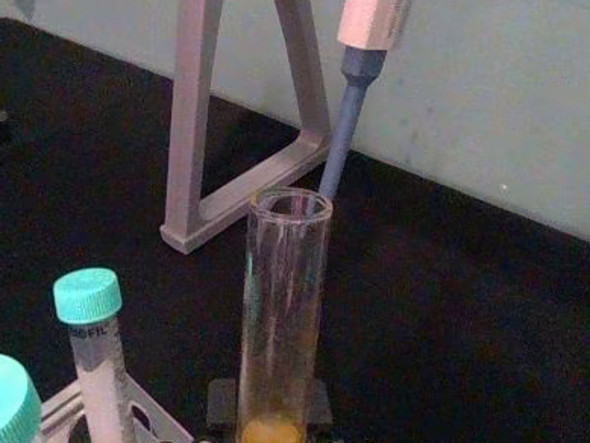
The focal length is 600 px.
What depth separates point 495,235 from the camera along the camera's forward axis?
1.325ft

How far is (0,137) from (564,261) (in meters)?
0.341

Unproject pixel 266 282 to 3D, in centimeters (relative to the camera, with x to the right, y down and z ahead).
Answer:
(-0.6, 1.2, 12.0)

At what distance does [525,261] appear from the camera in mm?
384

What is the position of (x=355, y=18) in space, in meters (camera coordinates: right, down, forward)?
(0.023, -0.079, 0.234)

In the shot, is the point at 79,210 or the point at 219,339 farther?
the point at 79,210

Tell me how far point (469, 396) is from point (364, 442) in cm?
6.0

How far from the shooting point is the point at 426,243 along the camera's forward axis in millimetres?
397

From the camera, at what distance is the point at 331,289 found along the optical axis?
36.5 centimetres

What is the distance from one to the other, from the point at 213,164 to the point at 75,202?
0.111 metres

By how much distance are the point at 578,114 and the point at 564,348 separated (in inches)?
5.46

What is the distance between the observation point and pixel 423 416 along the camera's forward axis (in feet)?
0.976

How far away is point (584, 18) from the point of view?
34.0 centimetres

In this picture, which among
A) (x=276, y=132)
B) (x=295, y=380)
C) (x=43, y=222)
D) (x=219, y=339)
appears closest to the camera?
(x=295, y=380)

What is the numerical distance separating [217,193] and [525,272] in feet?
0.674

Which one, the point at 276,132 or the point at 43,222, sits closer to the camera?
the point at 43,222

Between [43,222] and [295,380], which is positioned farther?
[43,222]

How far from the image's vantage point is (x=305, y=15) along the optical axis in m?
0.386

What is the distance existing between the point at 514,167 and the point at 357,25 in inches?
8.64

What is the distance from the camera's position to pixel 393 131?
1.514 ft

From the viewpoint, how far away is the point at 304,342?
0.127 metres

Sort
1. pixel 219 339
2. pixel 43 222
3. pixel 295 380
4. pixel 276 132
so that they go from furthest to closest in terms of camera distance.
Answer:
pixel 276 132, pixel 43 222, pixel 219 339, pixel 295 380

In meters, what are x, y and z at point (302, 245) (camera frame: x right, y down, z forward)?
(0.001, 0.004, 0.115)
